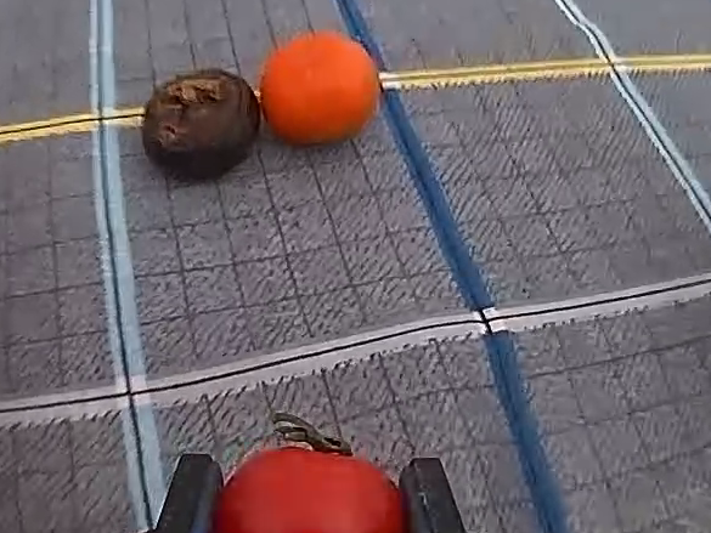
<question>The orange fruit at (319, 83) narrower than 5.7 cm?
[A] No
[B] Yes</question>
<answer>B</answer>
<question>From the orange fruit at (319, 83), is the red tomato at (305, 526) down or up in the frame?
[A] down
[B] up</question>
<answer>A</answer>
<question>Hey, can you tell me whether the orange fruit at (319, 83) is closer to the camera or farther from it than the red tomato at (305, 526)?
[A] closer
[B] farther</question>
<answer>B</answer>
